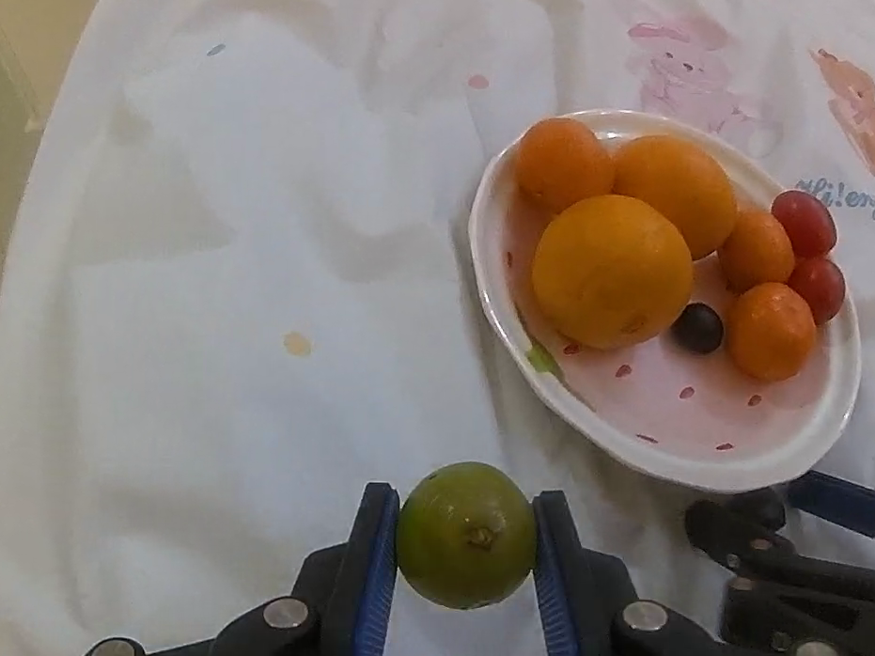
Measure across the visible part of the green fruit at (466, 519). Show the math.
Real size ~ 2.9 cm
Endpoints: (466, 462), (466, 608)
Size in pixels = 608 - 462 = 146 px
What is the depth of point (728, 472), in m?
0.202
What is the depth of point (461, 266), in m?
0.226
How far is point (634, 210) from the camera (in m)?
0.204
